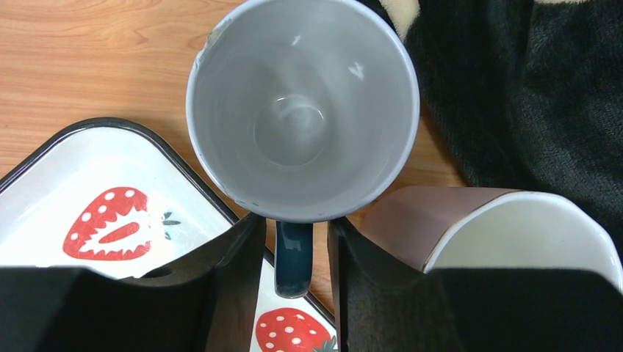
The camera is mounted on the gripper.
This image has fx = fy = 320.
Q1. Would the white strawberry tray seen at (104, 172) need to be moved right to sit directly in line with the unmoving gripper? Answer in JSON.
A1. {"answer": true}

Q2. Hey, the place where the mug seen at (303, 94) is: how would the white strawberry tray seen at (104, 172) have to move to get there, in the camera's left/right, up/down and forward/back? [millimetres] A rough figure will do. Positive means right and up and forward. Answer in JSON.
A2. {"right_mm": 123, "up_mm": 37, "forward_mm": -42}

